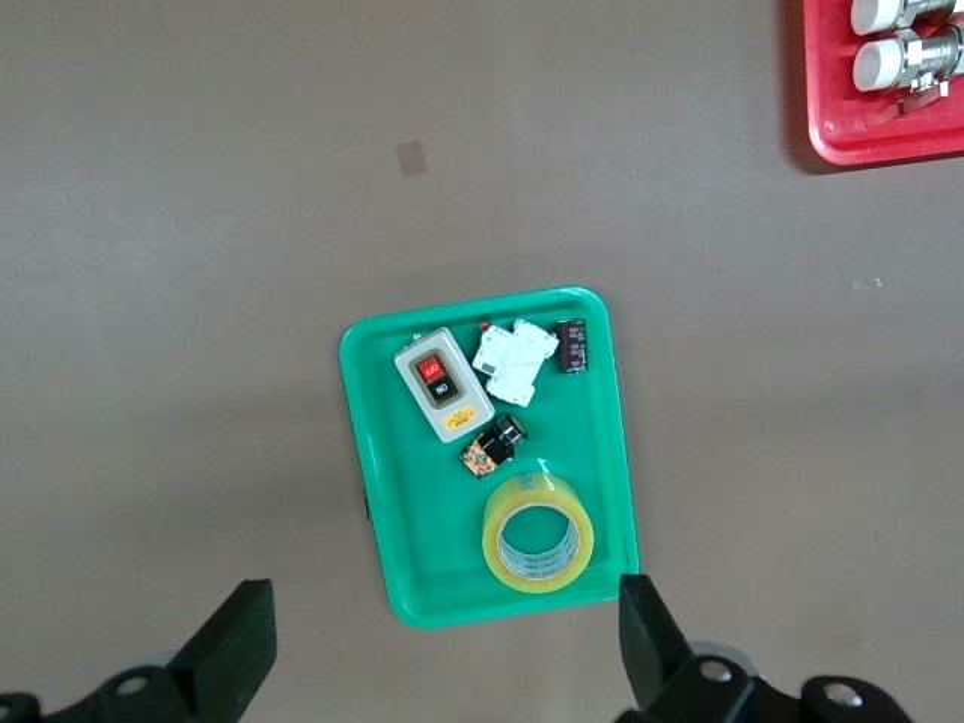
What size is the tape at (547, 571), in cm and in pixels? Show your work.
Real size ≈ 11.8 cm
Edge pixels: (508, 481), (561, 587)
Apparent size = √((561 − 508)² + (587 − 481)²) = 119 px
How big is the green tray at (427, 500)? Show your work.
Real size ≈ 33.1 cm
Edge pixels: (468, 301), (518, 614)
Apparent size = √((518 − 468)² + (614 − 301)²) = 317 px
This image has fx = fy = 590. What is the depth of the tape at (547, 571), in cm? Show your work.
Depth = focal length × real size / apparent size = 590 × 11.8 / 119 = 58.5 cm
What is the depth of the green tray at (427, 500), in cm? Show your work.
Depth = focal length × real size / apparent size = 590 × 33.1 / 317 = 61.6 cm
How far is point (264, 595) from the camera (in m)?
0.148
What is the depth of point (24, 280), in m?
0.571
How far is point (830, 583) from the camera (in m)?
0.644
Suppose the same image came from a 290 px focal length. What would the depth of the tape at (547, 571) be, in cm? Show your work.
Depth = focal length × real size / apparent size = 290 × 11.8 / 119 = 28.8 cm
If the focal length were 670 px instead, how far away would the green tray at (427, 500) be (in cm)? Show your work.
Depth = focal length × real size / apparent size = 670 × 33.1 / 317 = 70.0 cm
